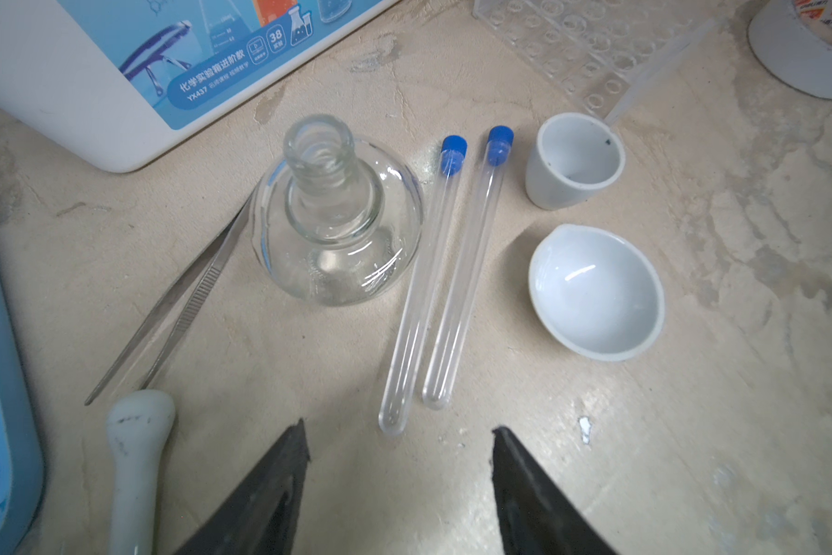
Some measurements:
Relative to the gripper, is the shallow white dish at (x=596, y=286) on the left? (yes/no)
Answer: no
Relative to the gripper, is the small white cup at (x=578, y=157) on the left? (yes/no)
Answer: no
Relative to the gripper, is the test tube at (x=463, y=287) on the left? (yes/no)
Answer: no
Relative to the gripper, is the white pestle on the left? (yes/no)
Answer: yes
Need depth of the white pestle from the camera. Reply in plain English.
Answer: Estimated at 137mm.
